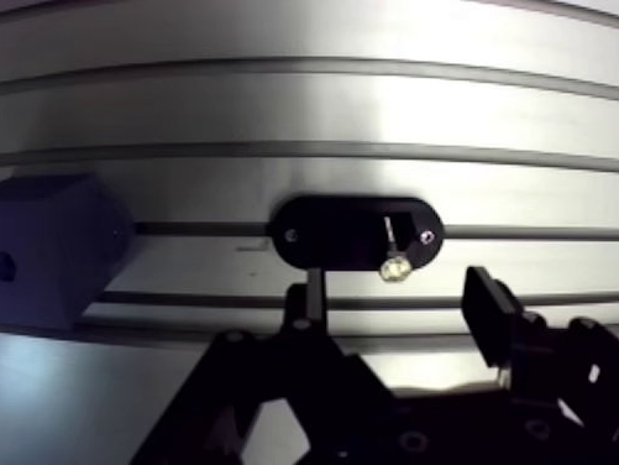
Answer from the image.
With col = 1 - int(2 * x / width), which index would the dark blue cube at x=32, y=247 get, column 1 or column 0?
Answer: column 1
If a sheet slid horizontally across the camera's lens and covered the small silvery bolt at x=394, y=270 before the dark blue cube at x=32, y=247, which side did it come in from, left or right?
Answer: right
